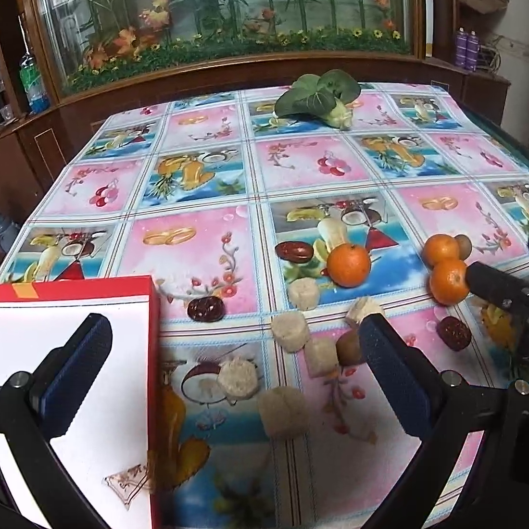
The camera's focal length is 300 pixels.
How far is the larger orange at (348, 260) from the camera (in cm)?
20.0
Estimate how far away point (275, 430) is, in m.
0.122
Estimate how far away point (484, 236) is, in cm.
21.4
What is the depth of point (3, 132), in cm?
99.1
